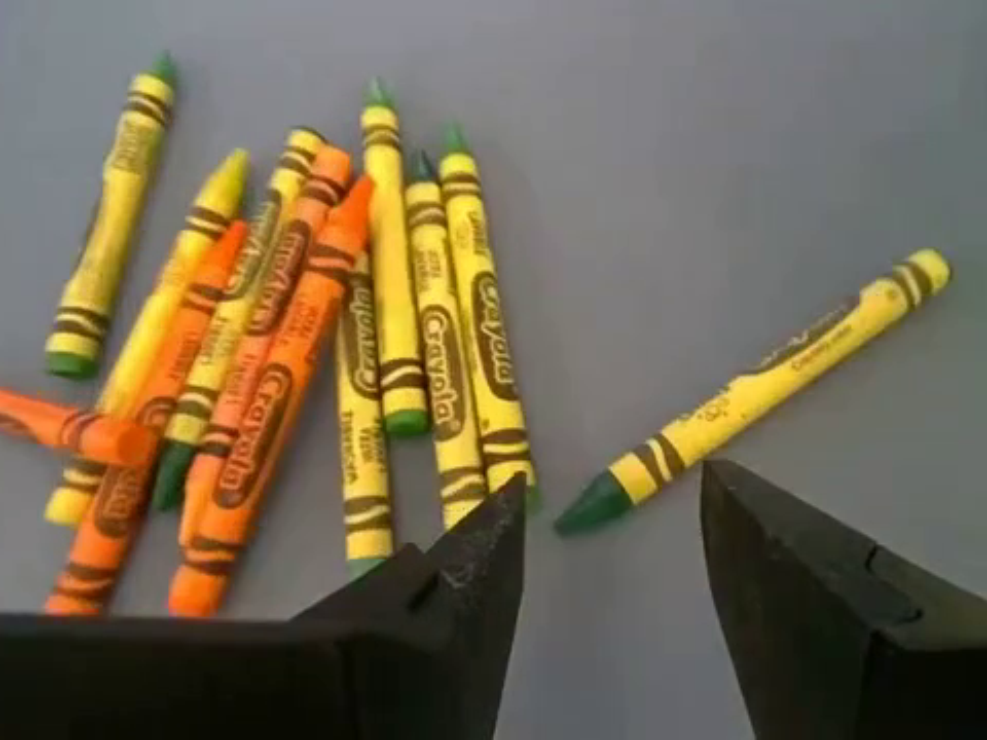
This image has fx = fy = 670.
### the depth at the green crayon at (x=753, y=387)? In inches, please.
Maybe 4.9in.

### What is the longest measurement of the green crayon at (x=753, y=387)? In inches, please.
3.7in.

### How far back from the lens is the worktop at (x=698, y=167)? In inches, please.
5.9in from the camera.

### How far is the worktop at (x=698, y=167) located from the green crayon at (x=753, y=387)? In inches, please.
Close to 2.2in.

